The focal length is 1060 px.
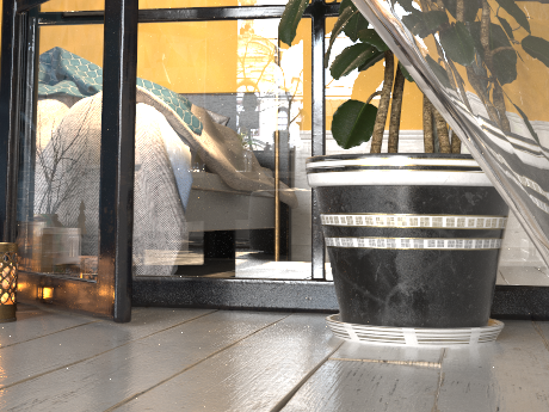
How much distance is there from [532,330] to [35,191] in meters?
1.02

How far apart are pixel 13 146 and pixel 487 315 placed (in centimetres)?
112

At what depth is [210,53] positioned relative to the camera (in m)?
2.28

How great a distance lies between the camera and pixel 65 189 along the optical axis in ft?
6.80

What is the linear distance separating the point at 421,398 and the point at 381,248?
1.60ft

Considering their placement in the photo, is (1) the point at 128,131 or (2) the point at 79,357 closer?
(2) the point at 79,357

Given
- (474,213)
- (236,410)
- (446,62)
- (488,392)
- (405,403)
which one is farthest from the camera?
(474,213)

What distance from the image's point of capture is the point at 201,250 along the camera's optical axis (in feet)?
7.48

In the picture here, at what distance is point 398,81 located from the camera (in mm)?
1825

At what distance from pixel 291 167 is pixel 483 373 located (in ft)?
3.00

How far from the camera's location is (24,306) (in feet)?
7.49

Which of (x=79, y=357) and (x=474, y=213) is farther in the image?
(x=474, y=213)

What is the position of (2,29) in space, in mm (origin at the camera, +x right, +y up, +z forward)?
(-624, 403, 2368)

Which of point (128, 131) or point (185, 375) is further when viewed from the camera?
point (128, 131)

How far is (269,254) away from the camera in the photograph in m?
2.25

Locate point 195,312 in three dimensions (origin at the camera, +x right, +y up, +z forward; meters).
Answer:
(-0.16, -0.21, 2.19)

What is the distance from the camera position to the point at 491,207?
1.70 metres

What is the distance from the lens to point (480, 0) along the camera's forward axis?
27cm

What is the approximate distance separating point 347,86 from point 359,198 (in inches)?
23.3

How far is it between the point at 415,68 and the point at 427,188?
133cm

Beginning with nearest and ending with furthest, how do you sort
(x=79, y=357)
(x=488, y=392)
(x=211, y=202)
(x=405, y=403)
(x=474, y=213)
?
(x=405, y=403) < (x=488, y=392) < (x=79, y=357) < (x=474, y=213) < (x=211, y=202)

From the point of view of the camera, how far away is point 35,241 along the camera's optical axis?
2195 mm

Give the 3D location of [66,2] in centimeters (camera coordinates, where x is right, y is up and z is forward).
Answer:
(-42, 41, 210)
